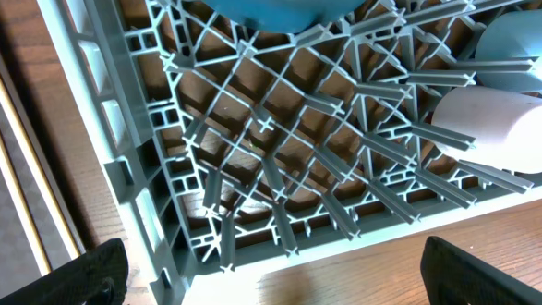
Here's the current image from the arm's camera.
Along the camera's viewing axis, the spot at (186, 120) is 28.3 centimeters out.
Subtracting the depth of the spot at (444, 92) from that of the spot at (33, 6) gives -4.6 centimeters.
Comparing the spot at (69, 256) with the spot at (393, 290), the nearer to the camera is the spot at (69, 256).
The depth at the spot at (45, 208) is 29.3 centimeters.
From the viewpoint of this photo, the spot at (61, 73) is 26.7 centimeters away.
